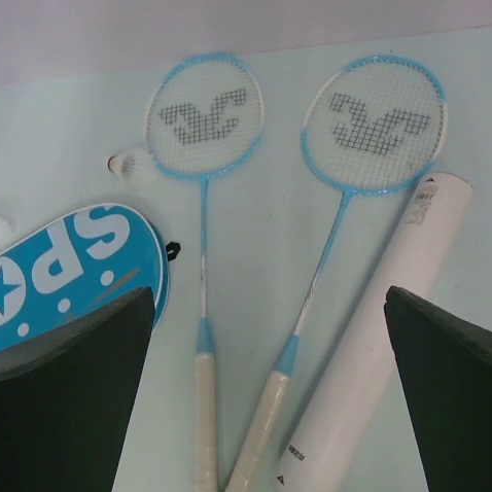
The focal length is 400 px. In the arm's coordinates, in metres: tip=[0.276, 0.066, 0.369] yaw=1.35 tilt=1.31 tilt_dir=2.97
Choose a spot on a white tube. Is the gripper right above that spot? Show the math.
White tube: at (318, 457)
Where the gripper would land: (325, 381)
Gap right in the image ≈ -0.009 m
Gap up in the image ≈ -0.073 m
Image right, in the arm's axes = (cos(yaw), sin(yaw)) = (cos(1.35), sin(1.35)) = (0.219, 0.976)
Image up, in the arm's axes = (-sin(yaw), cos(yaw)) = (-0.976, 0.219)
Move = gap right × image right + gap up × image up = -0.009 × (0.219, 0.976) + (-0.073) × (-0.976, 0.219) = (0.069, -0.025) m
Target = tip + move = (0.276, 0.066) + (0.069, -0.025) = (0.345, 0.041) m
Length of the move = √(0.069² + (-0.025)²) = 0.073 m
Lined up (within 0.02 m)? 0.073 ≥ 0.02, so no
